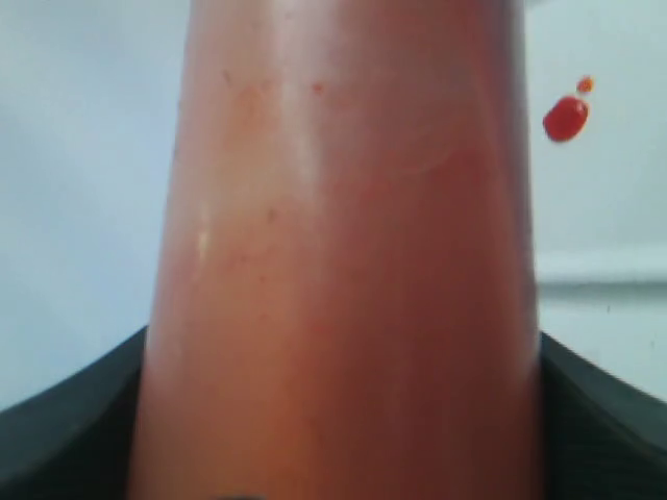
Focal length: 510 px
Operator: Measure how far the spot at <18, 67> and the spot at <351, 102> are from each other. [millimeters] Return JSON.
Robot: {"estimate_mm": 519}
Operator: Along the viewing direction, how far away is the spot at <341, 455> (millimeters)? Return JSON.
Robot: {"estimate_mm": 71}
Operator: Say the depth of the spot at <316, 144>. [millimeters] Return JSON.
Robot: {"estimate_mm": 76}
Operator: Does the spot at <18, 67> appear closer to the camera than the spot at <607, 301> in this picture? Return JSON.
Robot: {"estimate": false}
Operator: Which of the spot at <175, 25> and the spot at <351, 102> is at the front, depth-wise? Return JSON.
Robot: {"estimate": "spot at <351, 102>"}
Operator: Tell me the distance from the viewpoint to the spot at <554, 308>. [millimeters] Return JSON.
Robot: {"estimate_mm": 304}
